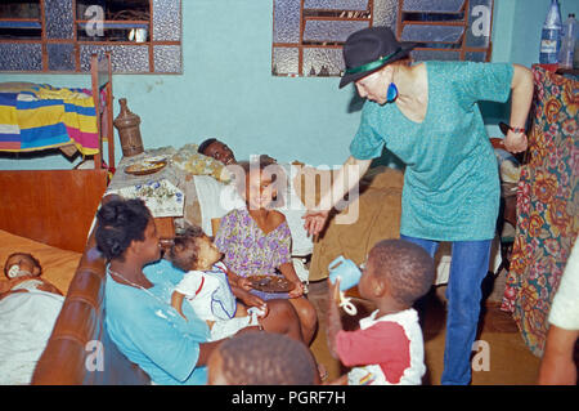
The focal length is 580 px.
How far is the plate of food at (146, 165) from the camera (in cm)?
372.6
